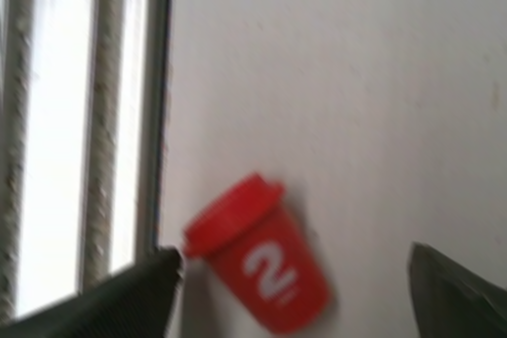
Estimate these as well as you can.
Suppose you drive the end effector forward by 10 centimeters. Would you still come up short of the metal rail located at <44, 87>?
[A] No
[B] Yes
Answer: A
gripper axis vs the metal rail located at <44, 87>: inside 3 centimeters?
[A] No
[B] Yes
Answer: A
